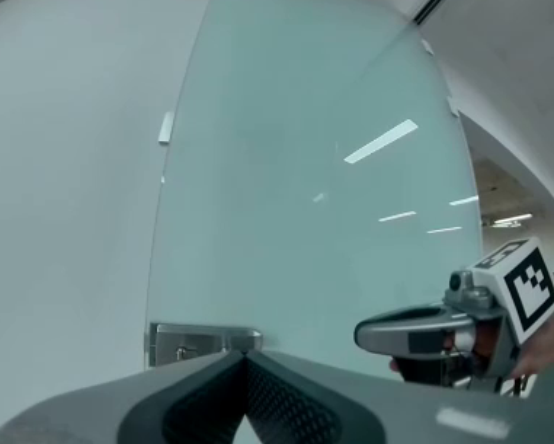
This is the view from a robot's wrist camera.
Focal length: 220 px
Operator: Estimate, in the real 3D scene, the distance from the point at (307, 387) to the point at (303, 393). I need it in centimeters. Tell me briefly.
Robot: 0.3 centimetres or so.
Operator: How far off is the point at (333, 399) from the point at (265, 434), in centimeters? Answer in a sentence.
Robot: The distance is about 4.3 centimetres.
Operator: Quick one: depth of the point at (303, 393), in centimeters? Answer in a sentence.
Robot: It's about 6.5 centimetres away.
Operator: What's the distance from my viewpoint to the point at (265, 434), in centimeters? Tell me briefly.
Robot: 7.3 centimetres.
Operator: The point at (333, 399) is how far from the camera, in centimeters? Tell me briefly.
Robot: 6.1 centimetres, roughly.
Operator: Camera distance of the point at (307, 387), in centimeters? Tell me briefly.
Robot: Roughly 6.7 centimetres.
